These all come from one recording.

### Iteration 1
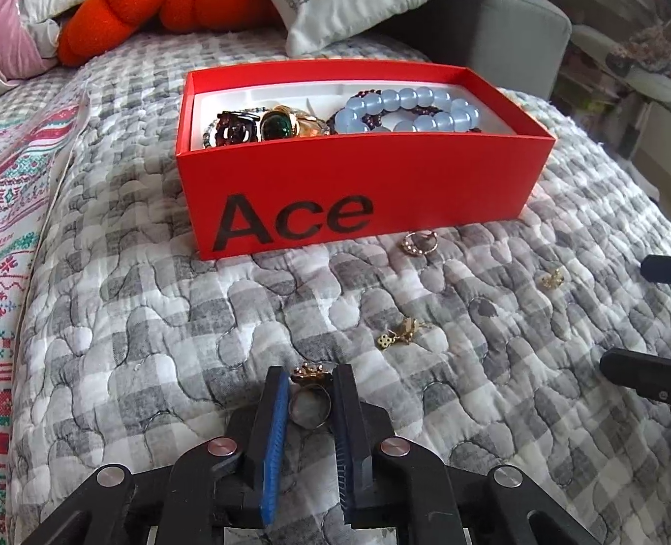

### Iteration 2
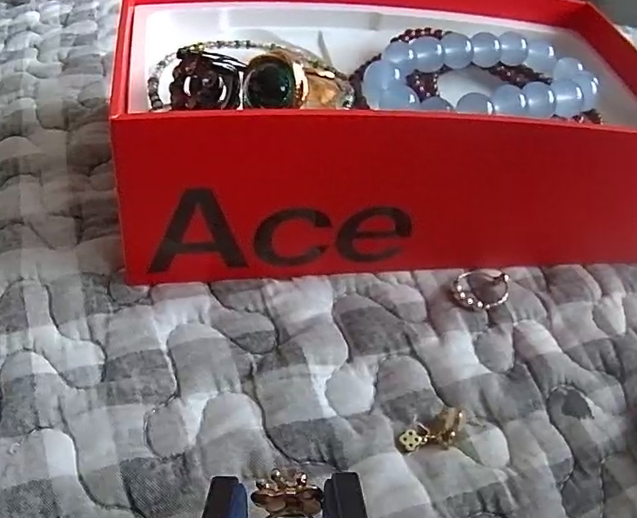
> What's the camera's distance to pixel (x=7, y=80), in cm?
24.1 centimetres
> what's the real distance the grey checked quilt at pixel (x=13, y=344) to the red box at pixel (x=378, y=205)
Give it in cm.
10.4 centimetres
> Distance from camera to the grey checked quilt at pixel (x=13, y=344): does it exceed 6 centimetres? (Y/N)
Y
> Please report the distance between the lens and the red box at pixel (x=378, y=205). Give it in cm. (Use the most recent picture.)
17.0 centimetres
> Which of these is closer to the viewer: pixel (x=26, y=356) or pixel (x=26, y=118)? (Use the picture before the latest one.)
pixel (x=26, y=356)
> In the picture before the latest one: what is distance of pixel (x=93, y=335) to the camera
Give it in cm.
12.6 centimetres
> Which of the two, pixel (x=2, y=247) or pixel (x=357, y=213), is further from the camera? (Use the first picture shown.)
pixel (x=2, y=247)
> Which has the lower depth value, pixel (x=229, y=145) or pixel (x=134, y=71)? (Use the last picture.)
pixel (x=229, y=145)
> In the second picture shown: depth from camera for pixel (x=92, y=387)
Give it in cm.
14.9 centimetres
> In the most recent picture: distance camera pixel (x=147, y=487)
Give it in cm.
13.2 centimetres
